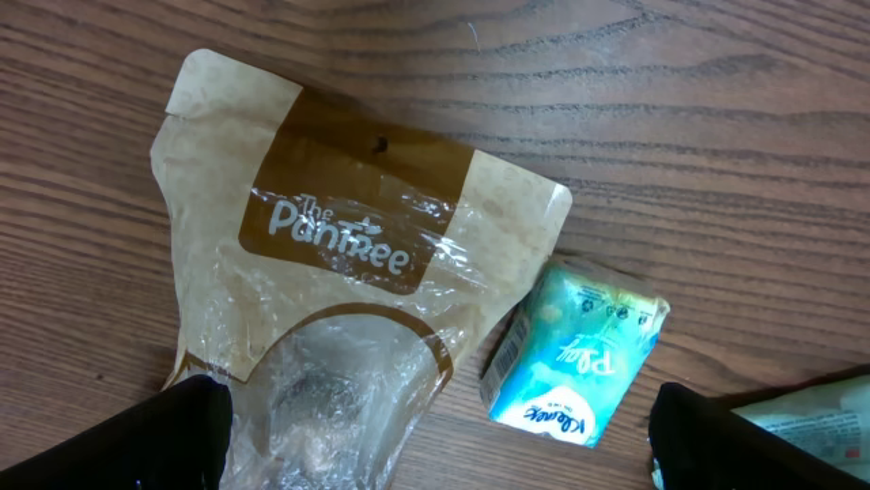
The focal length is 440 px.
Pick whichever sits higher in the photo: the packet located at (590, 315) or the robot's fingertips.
the packet located at (590, 315)
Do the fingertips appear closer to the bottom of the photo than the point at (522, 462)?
no
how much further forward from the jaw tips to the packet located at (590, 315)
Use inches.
approx. 2.8 inches
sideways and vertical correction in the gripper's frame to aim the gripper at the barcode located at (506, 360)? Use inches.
right by 1.2 inches, down by 2.2 inches
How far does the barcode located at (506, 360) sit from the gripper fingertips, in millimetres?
approx. 101 millimetres
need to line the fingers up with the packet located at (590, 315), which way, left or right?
right
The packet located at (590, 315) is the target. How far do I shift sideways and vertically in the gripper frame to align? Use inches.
right by 2.4 inches, down by 1.0 inches
